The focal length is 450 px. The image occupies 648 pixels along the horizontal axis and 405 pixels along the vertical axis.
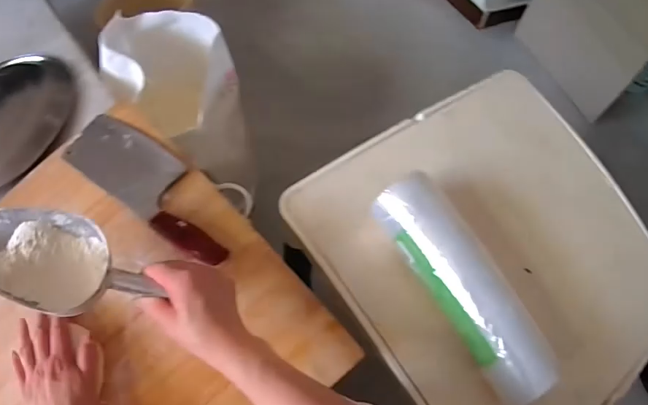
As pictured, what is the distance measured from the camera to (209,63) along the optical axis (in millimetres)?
653

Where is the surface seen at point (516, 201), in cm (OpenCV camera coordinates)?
(28.5, -1.2, 62.7)

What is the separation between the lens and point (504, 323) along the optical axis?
48.2cm

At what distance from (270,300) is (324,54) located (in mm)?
928

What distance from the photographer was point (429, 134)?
25.96 inches

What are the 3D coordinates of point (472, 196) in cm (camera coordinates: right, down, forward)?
(21.4, -1.6, 62.6)

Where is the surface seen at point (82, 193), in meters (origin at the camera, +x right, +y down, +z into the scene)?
(-0.319, -0.025, 0.542)

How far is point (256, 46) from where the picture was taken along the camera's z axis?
1259 millimetres

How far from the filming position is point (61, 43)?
2.315 ft

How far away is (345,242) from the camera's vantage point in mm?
565

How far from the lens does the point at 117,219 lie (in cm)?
52.5

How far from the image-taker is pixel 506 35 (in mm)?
1330

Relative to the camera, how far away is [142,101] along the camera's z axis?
0.629 meters
